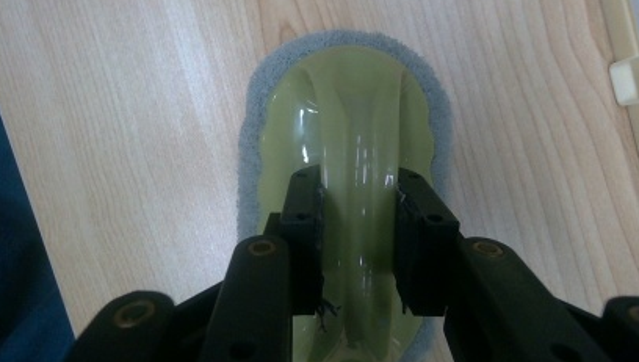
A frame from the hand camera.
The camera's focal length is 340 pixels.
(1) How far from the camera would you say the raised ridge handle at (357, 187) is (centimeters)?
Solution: 8.8 centimeters.
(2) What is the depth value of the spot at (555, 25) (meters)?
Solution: 0.146 meters.
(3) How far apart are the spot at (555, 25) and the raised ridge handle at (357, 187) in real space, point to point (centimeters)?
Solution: 12.9 centimeters.
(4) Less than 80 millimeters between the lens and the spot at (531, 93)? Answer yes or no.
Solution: No.
